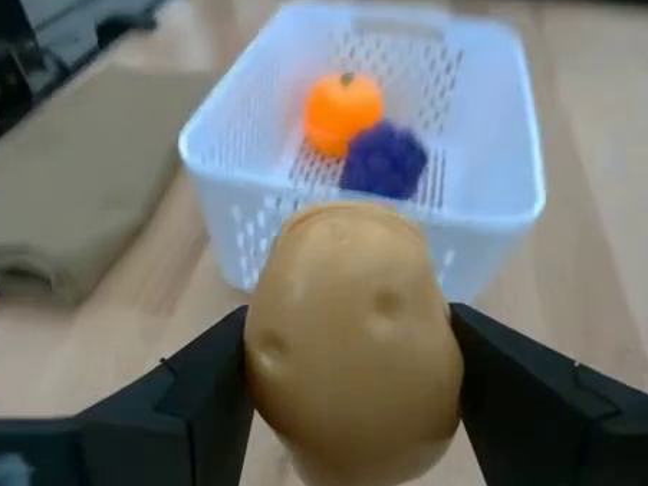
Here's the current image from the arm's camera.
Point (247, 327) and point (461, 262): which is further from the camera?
point (461, 262)
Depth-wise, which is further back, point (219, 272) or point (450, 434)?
point (219, 272)
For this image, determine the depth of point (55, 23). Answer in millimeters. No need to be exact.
2282 millimetres
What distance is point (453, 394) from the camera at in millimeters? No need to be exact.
88 millimetres
